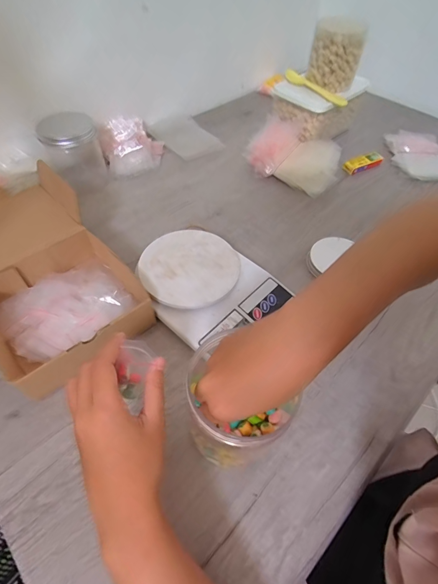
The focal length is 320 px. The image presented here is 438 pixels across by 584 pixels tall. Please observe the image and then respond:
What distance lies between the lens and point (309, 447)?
13.21 inches

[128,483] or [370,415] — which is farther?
[370,415]

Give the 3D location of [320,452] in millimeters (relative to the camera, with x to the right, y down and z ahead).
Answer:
(105, 165, 332)

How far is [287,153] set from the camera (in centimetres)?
61.6

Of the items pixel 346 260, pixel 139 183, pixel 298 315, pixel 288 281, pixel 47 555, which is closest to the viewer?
pixel 298 315

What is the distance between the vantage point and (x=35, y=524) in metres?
0.288

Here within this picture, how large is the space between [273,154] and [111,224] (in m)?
0.322

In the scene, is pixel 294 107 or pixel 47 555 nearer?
pixel 47 555

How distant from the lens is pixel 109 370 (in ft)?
0.799

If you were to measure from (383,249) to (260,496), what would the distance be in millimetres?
252

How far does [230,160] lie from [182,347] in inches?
15.86

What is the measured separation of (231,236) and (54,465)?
1.241ft

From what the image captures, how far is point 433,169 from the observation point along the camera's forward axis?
0.656 m

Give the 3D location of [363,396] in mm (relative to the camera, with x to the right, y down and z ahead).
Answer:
(166, 119, 370)

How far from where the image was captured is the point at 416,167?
2.146 feet

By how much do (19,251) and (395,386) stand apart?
19.89 inches

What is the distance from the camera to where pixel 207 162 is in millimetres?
628

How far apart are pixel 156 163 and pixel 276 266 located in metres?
0.322

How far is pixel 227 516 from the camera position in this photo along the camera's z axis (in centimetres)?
30.0

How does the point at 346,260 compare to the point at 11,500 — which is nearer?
the point at 346,260

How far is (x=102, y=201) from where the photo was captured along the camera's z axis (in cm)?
56.6

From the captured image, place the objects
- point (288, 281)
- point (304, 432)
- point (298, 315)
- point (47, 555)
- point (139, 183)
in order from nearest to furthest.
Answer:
point (298, 315), point (47, 555), point (304, 432), point (288, 281), point (139, 183)

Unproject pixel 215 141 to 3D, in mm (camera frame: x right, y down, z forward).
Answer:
(-8, -321, 678)
